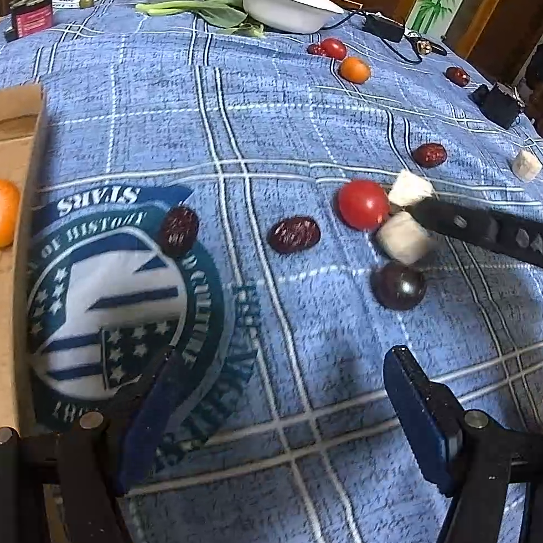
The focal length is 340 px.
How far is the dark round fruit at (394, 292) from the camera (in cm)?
17.7
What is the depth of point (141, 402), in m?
0.079
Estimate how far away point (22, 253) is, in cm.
12.2
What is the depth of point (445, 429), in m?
0.069
